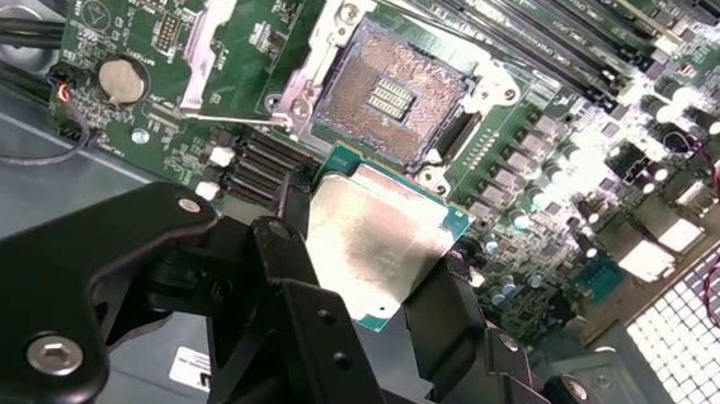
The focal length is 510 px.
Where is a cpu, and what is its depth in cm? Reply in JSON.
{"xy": [373, 248], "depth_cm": 14.9}
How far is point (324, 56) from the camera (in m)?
0.218
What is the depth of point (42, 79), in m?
0.249
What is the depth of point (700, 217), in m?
0.245
